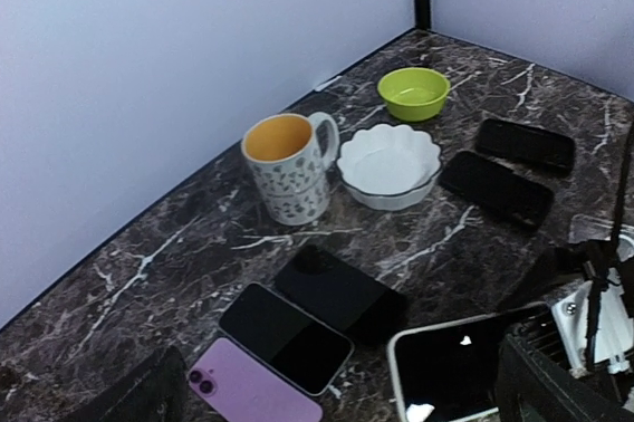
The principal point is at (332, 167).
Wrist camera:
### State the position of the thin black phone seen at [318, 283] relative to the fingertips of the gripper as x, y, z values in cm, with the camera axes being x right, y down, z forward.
[-1.9, 7.6, 32.5]

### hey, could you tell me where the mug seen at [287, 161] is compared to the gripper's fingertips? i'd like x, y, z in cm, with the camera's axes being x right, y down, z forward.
[-5.2, -6.0, 31.5]

